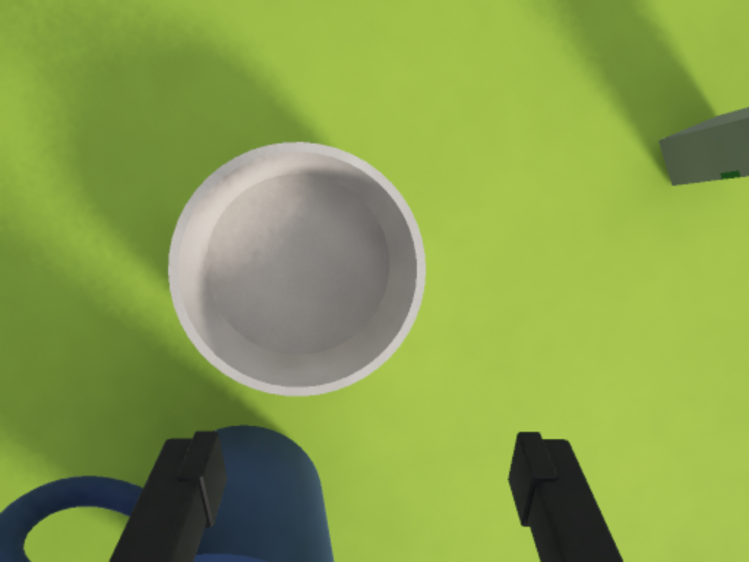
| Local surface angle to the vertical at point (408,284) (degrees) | 3 |
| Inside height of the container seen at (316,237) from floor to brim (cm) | 3 |
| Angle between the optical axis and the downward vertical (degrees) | 11 |
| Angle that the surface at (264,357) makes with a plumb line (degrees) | 9 |
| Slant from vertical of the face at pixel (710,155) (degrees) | 0 |
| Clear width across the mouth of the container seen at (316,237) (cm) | 8 |
